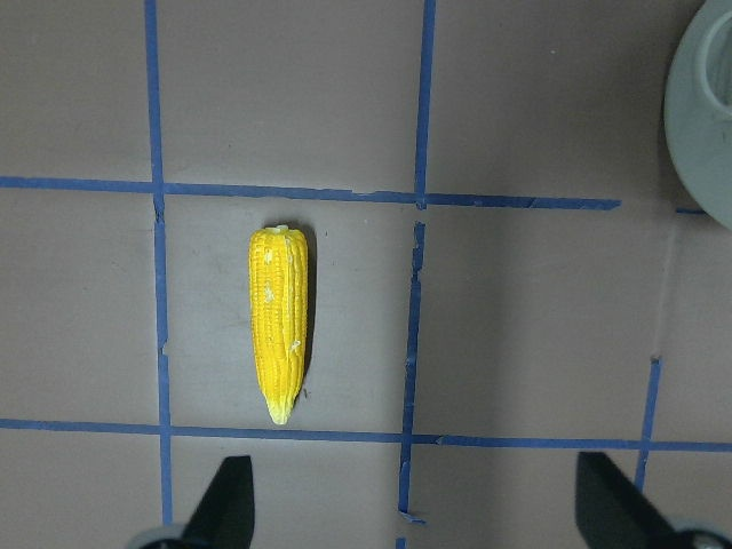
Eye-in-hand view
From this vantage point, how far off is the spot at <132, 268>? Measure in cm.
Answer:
49.1
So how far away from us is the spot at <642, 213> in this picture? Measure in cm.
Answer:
48.6
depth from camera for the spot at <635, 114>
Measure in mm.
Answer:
469
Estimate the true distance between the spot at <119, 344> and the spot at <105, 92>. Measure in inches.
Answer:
9.1
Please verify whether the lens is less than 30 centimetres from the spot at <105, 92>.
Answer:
No
